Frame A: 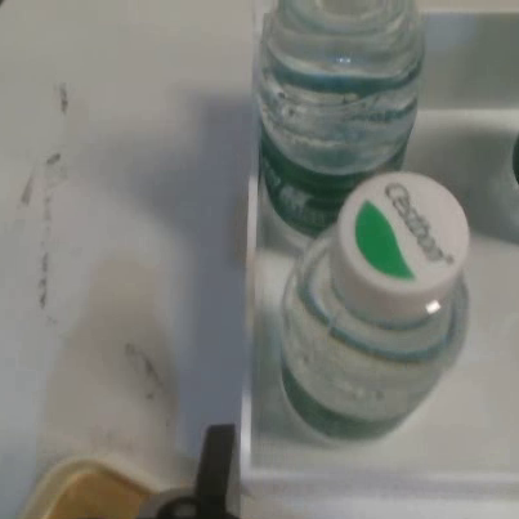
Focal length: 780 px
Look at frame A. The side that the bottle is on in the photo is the right.
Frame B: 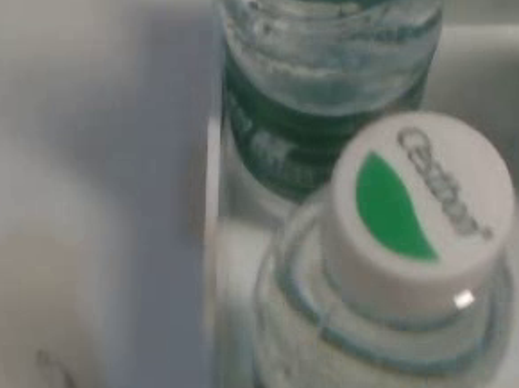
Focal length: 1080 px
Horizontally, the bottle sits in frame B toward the right.
